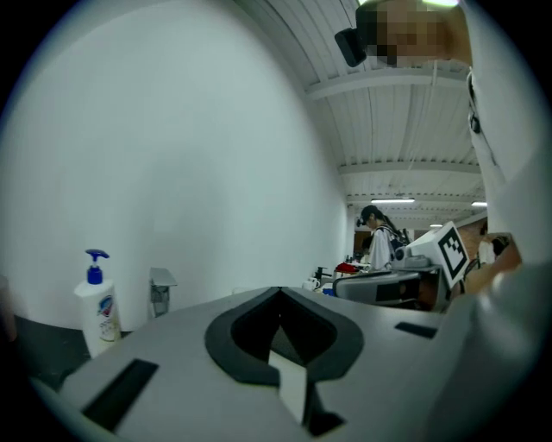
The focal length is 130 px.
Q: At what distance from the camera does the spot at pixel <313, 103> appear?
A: 127.6 cm
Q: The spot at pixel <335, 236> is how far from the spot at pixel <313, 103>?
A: 204.8 cm
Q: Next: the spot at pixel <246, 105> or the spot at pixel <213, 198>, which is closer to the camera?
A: The spot at pixel <213, 198>
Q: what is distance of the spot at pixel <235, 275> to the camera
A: 44.8 cm
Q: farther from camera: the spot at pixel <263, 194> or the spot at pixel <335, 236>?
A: The spot at pixel <335, 236>
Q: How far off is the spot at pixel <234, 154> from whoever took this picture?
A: 43.6 cm
